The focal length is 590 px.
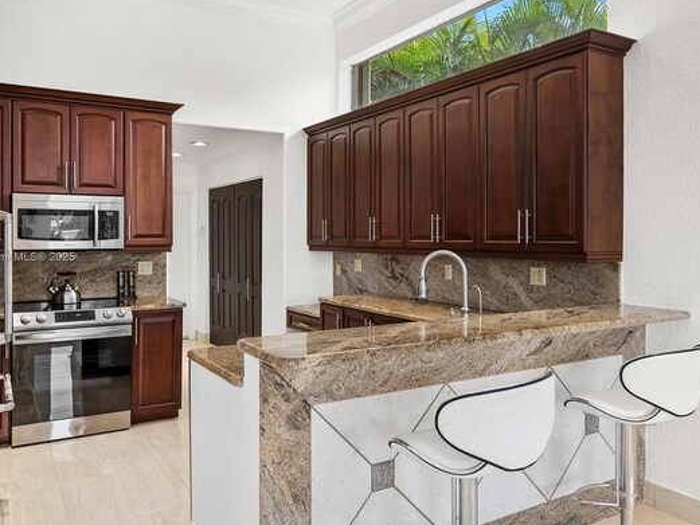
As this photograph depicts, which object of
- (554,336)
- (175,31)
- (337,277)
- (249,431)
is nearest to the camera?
(249,431)

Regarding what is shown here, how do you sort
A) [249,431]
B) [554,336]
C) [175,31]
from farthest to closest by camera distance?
1. [175,31]
2. [554,336]
3. [249,431]

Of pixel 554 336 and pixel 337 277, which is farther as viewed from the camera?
pixel 337 277

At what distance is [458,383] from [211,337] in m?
5.73

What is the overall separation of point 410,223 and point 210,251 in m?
4.06

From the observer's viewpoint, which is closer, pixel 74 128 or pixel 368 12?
pixel 74 128

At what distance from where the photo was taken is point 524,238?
11.0ft

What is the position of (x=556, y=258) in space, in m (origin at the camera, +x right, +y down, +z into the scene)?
(1.11, -0.02, 3.18)

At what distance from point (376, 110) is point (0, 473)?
3.50m

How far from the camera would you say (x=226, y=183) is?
6.85m

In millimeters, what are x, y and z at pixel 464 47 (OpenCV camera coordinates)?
(845, -1595, 4354)

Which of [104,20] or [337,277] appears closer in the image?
[104,20]

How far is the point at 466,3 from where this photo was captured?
4.21 metres

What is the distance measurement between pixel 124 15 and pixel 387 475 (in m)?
4.02

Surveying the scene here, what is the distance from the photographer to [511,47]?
3.97 m

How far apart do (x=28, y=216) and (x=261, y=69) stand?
7.51 feet

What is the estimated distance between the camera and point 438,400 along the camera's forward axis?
229 centimetres

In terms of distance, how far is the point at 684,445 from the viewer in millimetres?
2921

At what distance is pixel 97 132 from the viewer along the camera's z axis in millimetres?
4210

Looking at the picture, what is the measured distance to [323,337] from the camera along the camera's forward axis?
199 centimetres

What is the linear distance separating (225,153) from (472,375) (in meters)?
5.09

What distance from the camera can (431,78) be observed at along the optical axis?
4630 millimetres

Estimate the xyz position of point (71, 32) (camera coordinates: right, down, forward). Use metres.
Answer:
(-2.07, -1.71, 4.29)
